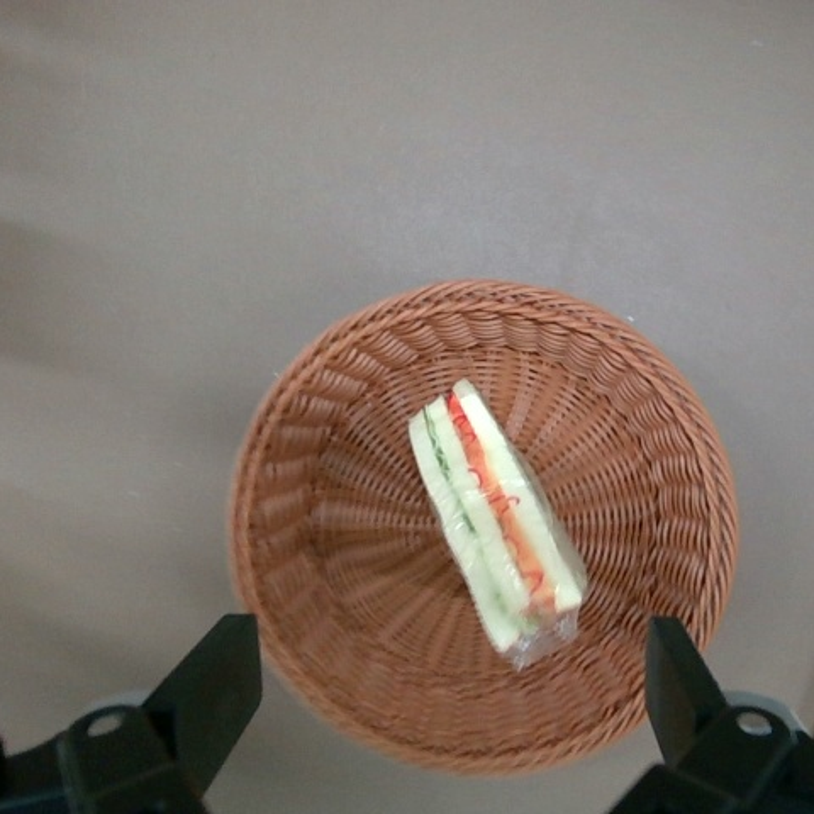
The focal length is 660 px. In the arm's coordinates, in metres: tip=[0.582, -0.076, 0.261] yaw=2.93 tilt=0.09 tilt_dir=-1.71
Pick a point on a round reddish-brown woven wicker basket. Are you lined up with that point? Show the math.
Round reddish-brown woven wicker basket: at (345, 572)
Where the gripper would land: (483, 490)
Error right in the image: about -0.093 m
Error up in the image: about -0.067 m
Image right, in the arm's axes = (cos(yaw), sin(yaw)) = (cos(2.93), sin(2.93)) = (-0.978, 0.210)
Image up, in the arm's axes = (-sin(yaw), cos(yaw)) = (-0.210, -0.978)
Move = error right * image right + error up * image up = -0.093 * (-0.978, 0.210) + (-0.067) * (-0.210, -0.978) = (0.105, 0.046) m
Goal = tip + move = (0.582, -0.076) + (0.105, 0.046) = (0.687, -0.030) m
Distance to move = sqrt(0.105^2 + 0.046^2) = 0.115 m
Lined up (within 0.02 m)? 0.115 >= 0.02, so no
